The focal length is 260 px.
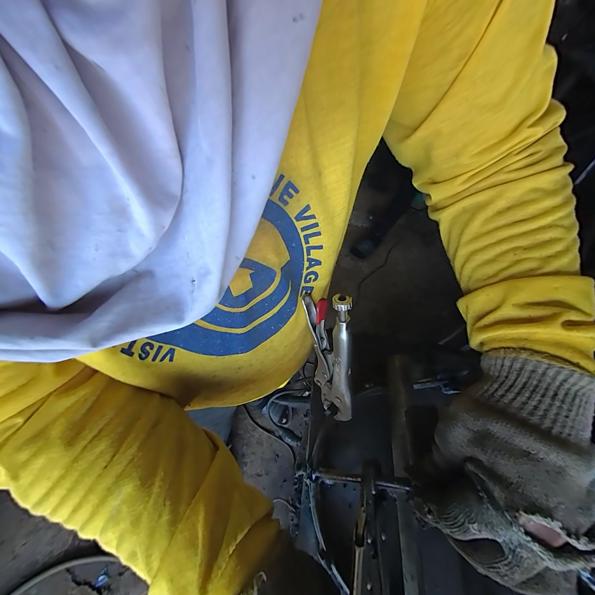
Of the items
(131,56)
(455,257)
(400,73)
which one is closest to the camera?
(131,56)

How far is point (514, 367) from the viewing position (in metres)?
0.179

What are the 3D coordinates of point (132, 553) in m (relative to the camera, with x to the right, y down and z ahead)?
(-0.103, 0.159, 0.162)

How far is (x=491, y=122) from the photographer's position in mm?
189

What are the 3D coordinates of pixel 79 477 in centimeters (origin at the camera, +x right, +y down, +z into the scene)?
(-14.0, 11.6, 16.7)

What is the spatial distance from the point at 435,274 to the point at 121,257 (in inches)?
64.05

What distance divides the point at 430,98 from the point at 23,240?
0.251 metres

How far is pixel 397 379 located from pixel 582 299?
197mm

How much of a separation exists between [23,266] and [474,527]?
0.926 feet

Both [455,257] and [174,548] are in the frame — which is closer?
[174,548]

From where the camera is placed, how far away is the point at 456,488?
17.9 cm

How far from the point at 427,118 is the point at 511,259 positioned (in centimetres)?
12.5

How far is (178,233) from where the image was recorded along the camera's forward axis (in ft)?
0.504

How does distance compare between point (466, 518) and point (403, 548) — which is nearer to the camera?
point (466, 518)

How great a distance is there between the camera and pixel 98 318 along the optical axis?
0.139 metres

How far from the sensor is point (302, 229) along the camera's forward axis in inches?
7.61

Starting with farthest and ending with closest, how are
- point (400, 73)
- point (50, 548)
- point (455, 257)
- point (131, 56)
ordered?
1. point (50, 548)
2. point (455, 257)
3. point (400, 73)
4. point (131, 56)

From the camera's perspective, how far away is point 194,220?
14.3 centimetres

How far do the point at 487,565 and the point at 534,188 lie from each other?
261 mm

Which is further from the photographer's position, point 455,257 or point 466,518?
point 455,257

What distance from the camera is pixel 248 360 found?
24.3 centimetres

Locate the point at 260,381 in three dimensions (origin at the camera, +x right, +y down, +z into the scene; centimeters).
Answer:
(-3.9, 8.9, 27.4)

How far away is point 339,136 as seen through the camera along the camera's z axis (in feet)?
0.509
